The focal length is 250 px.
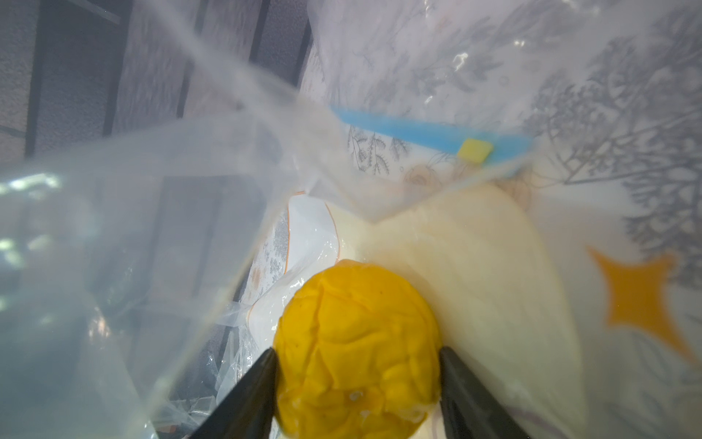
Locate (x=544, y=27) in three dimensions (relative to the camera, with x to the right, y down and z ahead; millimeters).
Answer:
(75, -71, 97)

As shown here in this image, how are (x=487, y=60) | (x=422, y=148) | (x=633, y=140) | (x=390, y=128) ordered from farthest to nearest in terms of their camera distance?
(x=390, y=128)
(x=422, y=148)
(x=487, y=60)
(x=633, y=140)

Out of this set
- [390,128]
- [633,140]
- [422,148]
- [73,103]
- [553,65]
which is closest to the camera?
[633,140]

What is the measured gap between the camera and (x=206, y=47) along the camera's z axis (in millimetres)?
443

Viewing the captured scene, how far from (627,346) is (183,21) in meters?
0.62

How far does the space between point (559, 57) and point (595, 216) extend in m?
0.06

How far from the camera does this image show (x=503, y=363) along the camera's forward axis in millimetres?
85

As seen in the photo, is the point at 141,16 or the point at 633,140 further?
the point at 141,16

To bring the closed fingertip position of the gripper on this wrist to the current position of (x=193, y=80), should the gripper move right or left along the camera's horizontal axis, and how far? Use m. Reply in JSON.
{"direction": "left", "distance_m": 0.294}

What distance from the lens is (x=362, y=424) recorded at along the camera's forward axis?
0.244ft

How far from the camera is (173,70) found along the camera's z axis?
0.43 metres

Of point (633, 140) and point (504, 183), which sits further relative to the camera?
point (504, 183)

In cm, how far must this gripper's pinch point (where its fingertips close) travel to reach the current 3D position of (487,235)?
7.0

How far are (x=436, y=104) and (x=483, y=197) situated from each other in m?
0.07

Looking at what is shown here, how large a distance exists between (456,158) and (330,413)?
11.0cm

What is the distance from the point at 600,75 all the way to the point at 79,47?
2.040 feet

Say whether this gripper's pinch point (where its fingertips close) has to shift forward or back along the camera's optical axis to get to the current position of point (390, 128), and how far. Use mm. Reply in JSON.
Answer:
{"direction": "forward", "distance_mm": 80}

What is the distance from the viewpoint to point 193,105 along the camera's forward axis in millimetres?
458

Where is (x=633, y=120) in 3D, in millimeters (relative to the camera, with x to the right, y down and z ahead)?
(79, -27, 70)

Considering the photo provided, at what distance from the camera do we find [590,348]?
0.07 metres

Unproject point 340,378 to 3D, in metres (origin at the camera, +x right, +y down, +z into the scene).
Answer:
(-0.004, 0.044, 0.074)

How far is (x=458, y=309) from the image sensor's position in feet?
0.34

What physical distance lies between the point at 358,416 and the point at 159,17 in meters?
0.59

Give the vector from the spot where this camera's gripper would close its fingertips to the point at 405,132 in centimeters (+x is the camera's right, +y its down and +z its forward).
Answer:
(3.2, -10.4, 6.4)

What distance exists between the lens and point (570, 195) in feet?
0.26

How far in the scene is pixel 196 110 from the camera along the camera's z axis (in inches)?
18.19

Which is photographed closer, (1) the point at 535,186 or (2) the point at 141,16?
(1) the point at 535,186
